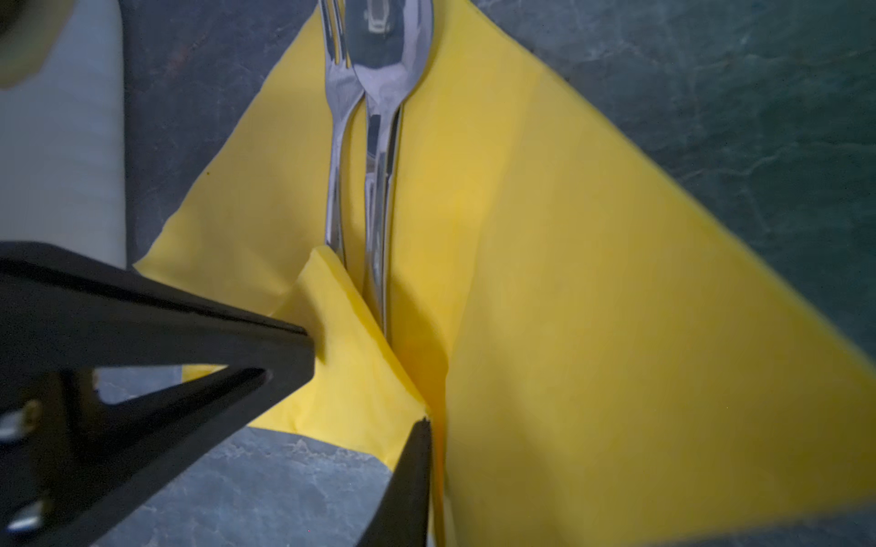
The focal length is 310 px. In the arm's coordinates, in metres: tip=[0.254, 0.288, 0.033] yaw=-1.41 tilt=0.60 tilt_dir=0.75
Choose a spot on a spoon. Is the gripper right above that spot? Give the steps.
Spoon: pixel (388, 25)
Going straight down, the gripper lands at: (453, 417)
Error right in the picture ≈ -0.022 m
Error up in the picture ≈ 0.132 m
Picture right, in the arm's axes = (cos(yaw), sin(yaw)) = (cos(-1.41), sin(-1.41)) = (0.160, -0.987)
Picture up, in the arm's axes = (-sin(yaw), cos(yaw)) = (0.987, 0.160)
Move = error right * picture right + error up * picture up = -0.022 * (0.160, -0.987) + 0.132 * (0.987, 0.160) = (0.127, 0.043) m
Goal = tip + move = (0.254, 0.288) + (0.127, 0.043) = (0.381, 0.331) m
Distance to move = sqrt(0.127^2 + 0.043^2) = 0.134 m
Lined up (within 0.02 m)? 0.134 >= 0.02, so no
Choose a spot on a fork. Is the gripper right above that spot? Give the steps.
Fork: pixel (345, 92)
Going straight down, the gripper lands at: (453, 417)
Error right in the picture ≈ -0.045 m
Error up in the picture ≈ 0.116 m
Picture right, in the arm's axes = (cos(yaw), sin(yaw)) = (cos(-1.41), sin(-1.41)) = (0.160, -0.987)
Picture up, in the arm's axes = (-sin(yaw), cos(yaw)) = (0.987, 0.160)
Move = error right * picture right + error up * picture up = -0.045 * (0.160, -0.987) + 0.116 * (0.987, 0.160) = (0.107, 0.063) m
Goal = tip + move = (0.254, 0.288) + (0.107, 0.063) = (0.361, 0.351) m
Distance to move = sqrt(0.107^2 + 0.063^2) = 0.124 m
Lined up (within 0.02 m)? 0.124 >= 0.02, so no
